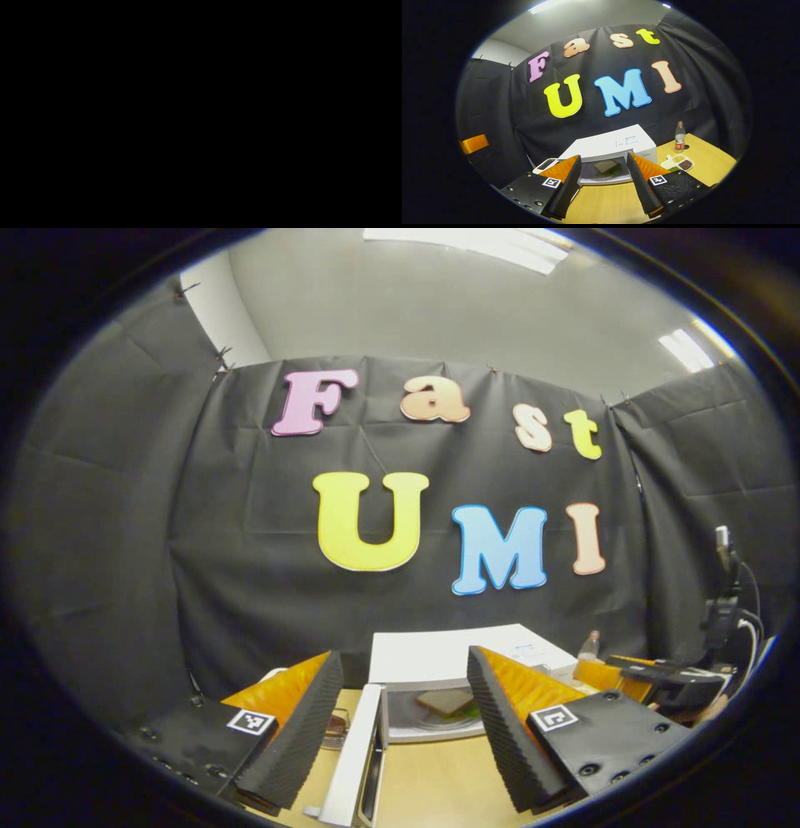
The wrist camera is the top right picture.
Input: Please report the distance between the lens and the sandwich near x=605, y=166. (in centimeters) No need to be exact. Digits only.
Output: 45
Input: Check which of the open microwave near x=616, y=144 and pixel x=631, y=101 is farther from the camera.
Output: pixel x=631, y=101
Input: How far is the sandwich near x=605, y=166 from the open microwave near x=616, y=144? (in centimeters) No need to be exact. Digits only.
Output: 18
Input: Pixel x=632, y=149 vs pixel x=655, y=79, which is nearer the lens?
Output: pixel x=632, y=149
